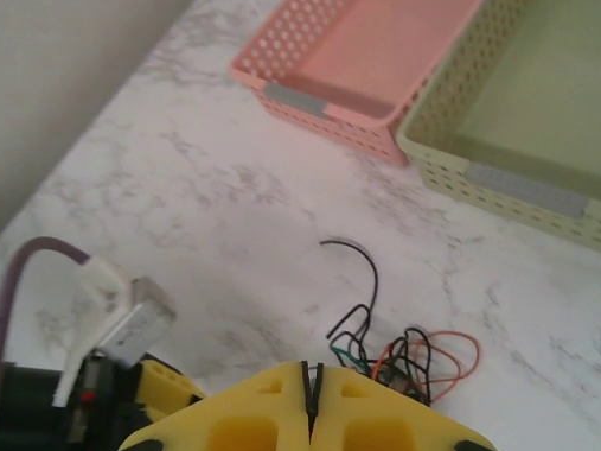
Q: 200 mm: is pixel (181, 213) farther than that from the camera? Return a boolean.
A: true
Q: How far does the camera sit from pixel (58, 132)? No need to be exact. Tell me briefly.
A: Approximately 710 mm.
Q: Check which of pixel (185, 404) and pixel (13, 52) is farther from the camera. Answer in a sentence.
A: Pixel (13, 52) is further away.
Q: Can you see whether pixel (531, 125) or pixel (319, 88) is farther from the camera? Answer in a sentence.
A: Pixel (319, 88), it's more distant.
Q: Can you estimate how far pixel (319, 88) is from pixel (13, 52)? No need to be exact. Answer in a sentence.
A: It's about 425 mm.
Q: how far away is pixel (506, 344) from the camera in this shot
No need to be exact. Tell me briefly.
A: Somewhere near 346 mm.
